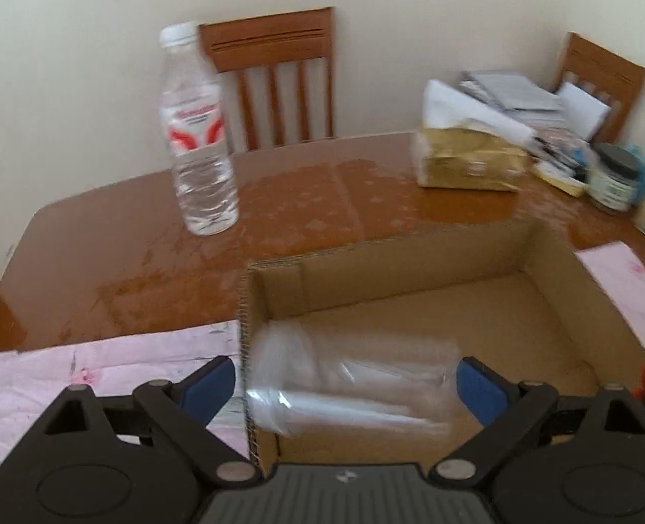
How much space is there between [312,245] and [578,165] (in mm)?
419

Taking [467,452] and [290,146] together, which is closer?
[467,452]

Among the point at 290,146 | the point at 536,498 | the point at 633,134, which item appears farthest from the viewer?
the point at 633,134

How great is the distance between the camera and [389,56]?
1.056m

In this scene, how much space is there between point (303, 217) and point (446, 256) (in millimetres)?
178

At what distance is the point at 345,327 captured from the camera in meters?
0.288

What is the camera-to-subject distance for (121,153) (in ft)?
3.481

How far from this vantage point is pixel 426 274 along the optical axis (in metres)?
0.296

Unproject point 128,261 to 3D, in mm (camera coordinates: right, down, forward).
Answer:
(-214, -2, 375)

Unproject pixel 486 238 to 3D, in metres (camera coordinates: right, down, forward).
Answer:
(0.132, -0.019, 0.284)

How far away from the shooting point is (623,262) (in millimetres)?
332

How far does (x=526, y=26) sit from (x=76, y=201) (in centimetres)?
144.9

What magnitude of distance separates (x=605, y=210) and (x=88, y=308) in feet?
2.094

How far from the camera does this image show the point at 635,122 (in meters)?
0.854

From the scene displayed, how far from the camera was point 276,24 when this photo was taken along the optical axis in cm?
88.3

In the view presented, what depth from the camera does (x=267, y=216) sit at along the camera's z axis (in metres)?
0.416

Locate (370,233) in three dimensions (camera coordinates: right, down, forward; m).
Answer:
(0.050, -0.029, 0.386)

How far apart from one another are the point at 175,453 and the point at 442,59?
4.349 ft

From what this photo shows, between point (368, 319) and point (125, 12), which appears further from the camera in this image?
point (125, 12)

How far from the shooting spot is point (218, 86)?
1.033ft

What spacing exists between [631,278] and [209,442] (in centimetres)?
44.3

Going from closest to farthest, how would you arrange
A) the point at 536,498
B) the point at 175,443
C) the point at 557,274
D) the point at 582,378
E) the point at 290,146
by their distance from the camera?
the point at 536,498, the point at 175,443, the point at 582,378, the point at 557,274, the point at 290,146
